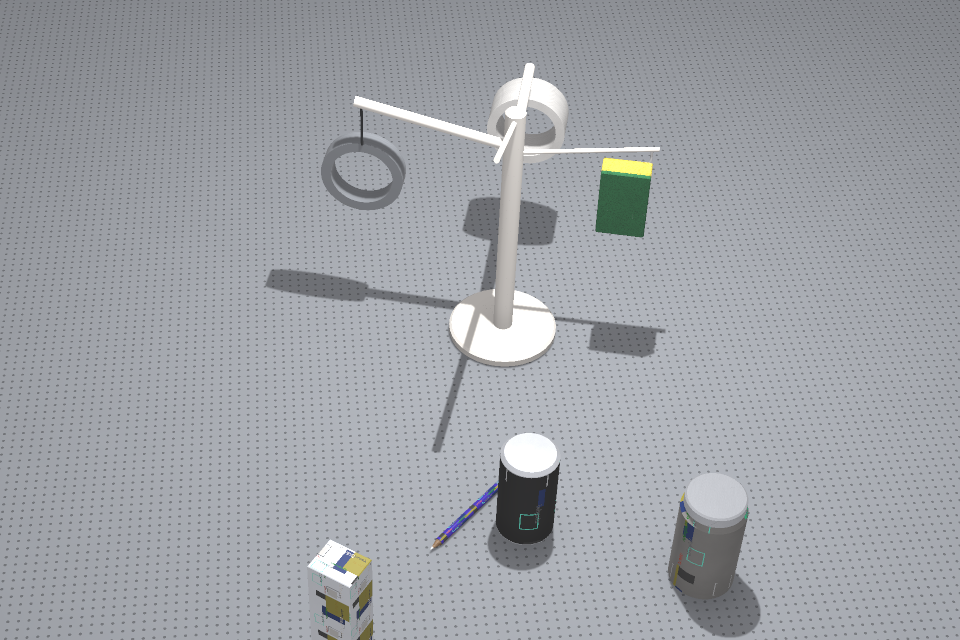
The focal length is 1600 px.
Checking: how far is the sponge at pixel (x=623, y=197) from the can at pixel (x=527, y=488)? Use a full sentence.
Going straight from the sponge at pixel (x=623, y=197) to the can at pixel (x=527, y=488) covers 0.36 metres.
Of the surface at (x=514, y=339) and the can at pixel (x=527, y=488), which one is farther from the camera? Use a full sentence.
Comparing how far the can at pixel (x=527, y=488) and the surface at (x=514, y=339) are from the camera, the farther is the surface at (x=514, y=339).
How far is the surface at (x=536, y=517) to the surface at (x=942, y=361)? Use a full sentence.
As the crow flies, the surface at (x=536, y=517) to the surface at (x=942, y=361) is 0.62 metres.
